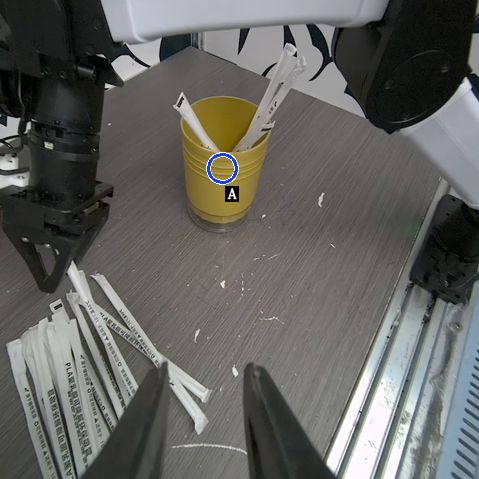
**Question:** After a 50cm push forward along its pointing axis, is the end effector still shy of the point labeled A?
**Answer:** No

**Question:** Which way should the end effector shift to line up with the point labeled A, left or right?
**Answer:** Right

